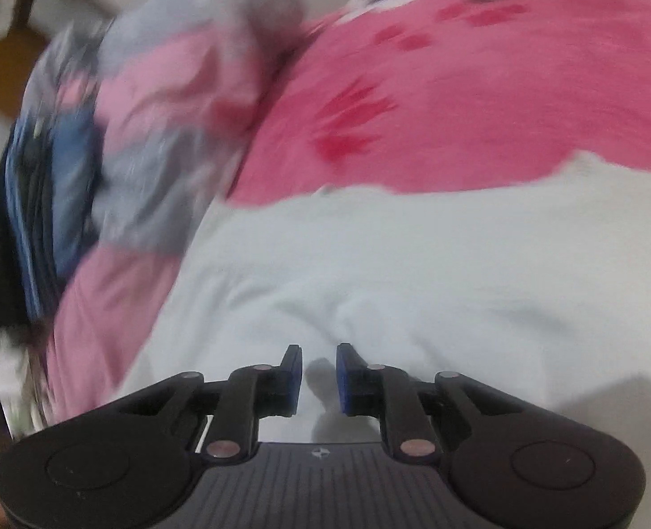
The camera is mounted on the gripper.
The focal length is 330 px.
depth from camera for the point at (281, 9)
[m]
0.407m or so.
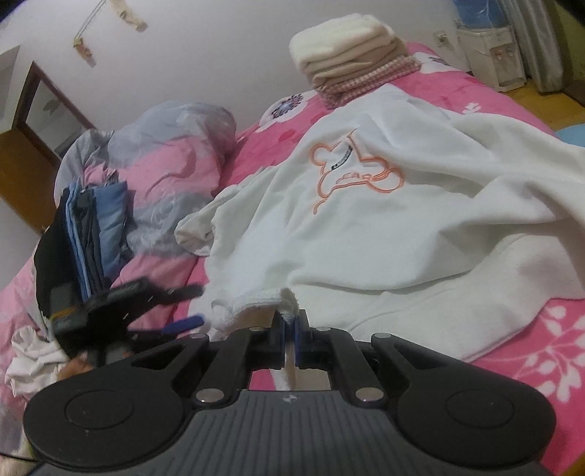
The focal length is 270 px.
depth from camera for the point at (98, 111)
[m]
1.366m or so.
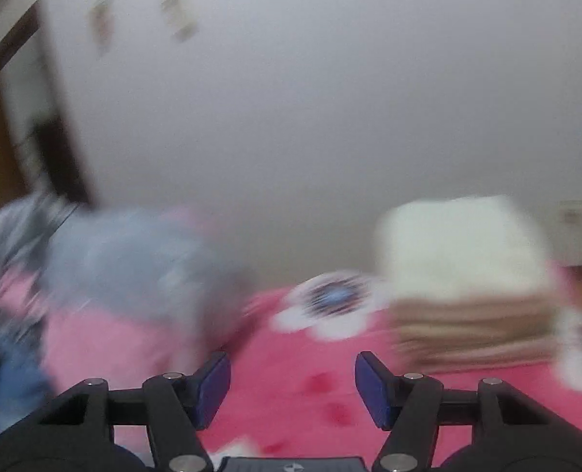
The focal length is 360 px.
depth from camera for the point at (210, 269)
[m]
0.561m or so.
